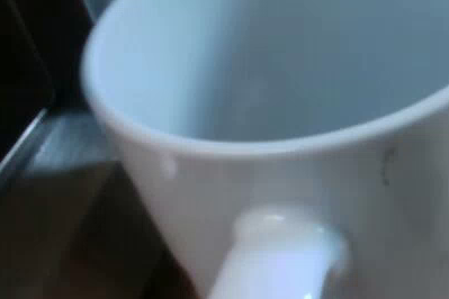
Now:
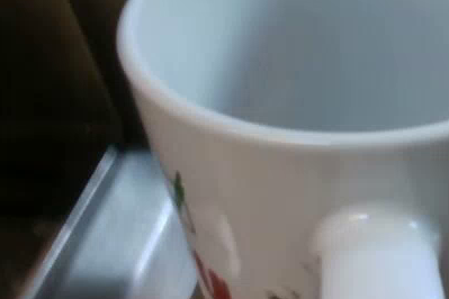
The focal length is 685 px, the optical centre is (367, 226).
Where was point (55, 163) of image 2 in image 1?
out of view
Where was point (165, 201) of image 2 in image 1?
hidden
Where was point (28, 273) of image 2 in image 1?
out of view
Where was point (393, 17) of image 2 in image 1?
out of view
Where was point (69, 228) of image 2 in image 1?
out of view
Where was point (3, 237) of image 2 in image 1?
out of view
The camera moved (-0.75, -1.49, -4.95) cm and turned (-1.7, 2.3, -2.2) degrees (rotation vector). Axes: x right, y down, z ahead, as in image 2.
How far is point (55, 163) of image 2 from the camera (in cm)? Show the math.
In image 1: out of view, so can't triangulate
Depth by eye ≈ 22.3 cm
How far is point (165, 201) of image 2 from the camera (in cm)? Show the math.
In image 1: hidden, so can't triangulate
Depth by eye ≈ 21.6 cm
